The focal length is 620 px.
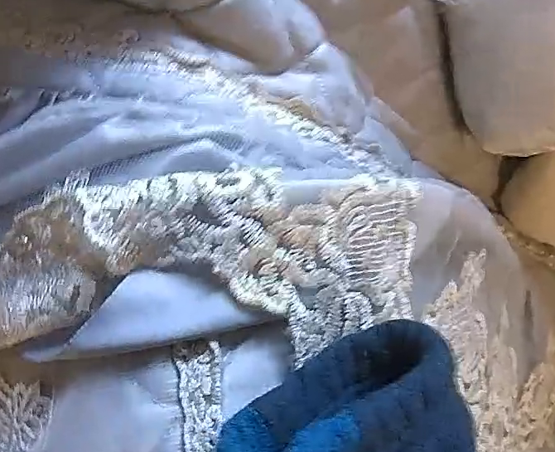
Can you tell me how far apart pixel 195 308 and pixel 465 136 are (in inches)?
11.18

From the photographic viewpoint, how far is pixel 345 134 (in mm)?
268

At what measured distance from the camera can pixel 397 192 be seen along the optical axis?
0.23 metres

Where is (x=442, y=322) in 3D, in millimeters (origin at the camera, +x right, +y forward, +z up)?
(72, 256, -40)

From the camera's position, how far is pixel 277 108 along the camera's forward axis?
9.73 inches

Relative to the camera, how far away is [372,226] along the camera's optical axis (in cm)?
22.3

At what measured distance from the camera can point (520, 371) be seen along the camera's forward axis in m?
0.34

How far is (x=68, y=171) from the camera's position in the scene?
0.20m

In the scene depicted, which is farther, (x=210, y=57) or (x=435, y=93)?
(x=435, y=93)

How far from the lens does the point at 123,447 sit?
17.5 cm

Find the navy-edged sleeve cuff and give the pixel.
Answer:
(360,437)

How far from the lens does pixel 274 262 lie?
0.647ft

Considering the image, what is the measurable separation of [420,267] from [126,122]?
0.13 metres

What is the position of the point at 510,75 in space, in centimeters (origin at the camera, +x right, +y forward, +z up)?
(13.0, 32.5, 9.0)

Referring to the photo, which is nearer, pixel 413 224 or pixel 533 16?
pixel 413 224

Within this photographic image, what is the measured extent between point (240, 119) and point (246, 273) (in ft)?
0.21

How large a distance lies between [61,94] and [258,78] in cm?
7.8

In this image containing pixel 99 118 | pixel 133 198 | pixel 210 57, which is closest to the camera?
pixel 133 198
